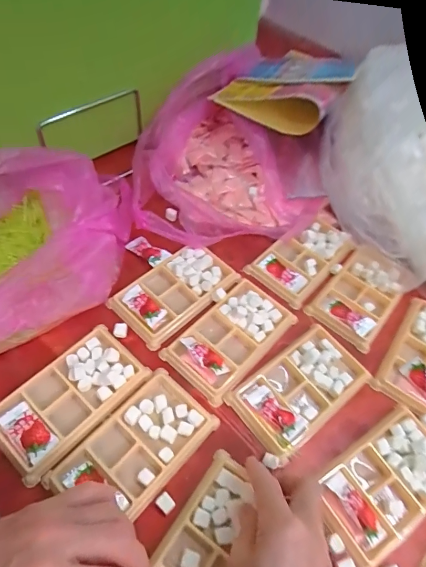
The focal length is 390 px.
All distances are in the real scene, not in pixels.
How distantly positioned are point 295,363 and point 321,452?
0.087 m

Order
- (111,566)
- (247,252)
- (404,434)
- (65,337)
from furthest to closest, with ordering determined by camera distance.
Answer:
(247,252) → (65,337) → (404,434) → (111,566)

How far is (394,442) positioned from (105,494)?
0.855ft

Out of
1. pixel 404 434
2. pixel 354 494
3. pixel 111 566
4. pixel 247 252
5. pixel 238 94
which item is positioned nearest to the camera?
pixel 111 566

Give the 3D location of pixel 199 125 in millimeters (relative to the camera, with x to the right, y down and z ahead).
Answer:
(-19, -235, 580)

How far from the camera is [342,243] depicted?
0.508 m

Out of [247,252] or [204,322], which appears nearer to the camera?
[204,322]

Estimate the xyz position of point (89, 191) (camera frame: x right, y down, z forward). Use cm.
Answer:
(-14.2, -10.6, 44.8)

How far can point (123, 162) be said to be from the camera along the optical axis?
1.834ft

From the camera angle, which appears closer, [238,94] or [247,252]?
[247,252]

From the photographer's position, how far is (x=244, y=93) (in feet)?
1.806

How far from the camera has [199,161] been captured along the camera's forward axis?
0.575 metres

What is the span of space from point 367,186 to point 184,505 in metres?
0.410

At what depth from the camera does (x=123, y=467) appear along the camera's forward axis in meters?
0.336

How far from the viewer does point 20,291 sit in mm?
383

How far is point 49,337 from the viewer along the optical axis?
1.329ft

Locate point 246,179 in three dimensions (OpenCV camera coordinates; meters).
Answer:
(0.047, -0.147, 0.548)

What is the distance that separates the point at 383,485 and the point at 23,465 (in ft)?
1.017

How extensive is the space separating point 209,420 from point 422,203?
348 millimetres

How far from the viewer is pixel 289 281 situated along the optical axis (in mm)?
465

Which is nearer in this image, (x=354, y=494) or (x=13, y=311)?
(x=354, y=494)

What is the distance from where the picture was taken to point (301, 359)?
1.307ft

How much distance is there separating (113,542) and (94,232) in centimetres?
28.4
